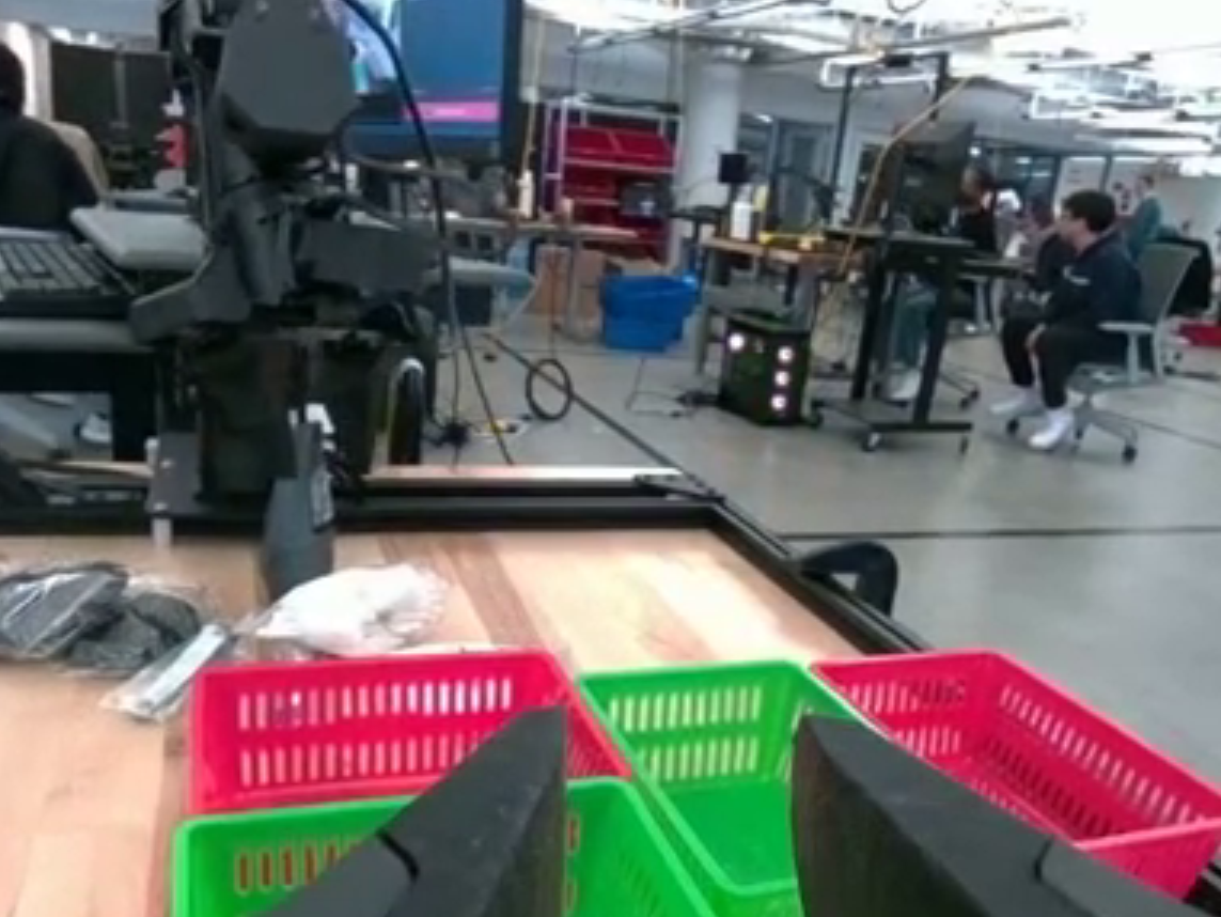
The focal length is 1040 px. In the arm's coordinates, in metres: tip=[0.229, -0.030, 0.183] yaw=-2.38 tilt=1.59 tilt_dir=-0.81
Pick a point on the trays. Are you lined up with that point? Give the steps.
Trays: at (395, 726)
Going straight down, the gripper lands: below the picture
Gap right in the picture: about -0.077 m
Gap up in the picture: about 0.311 m
Picture right, in the arm's axes = (cos(yaw), sin(yaw)) = (cos(-2.38), sin(-2.38)) = (-0.724, -0.690)
Picture up, in the arm's axes = (-sin(yaw), cos(yaw)) = (0.690, -0.724)
Move = gap right * picture right + gap up * picture up = -0.077 * (-0.724, -0.690) + 0.311 * (0.690, -0.724) = (0.270, -0.172) m
Goal = tip + move = (0.229, -0.030) + (0.270, -0.172) = (0.499, -0.202) m
Length of the move = sqrt(0.270^2 + (-0.172)^2) = 0.320 m
Lined up (within 0.02 m)? 0.320 >= 0.02, so no
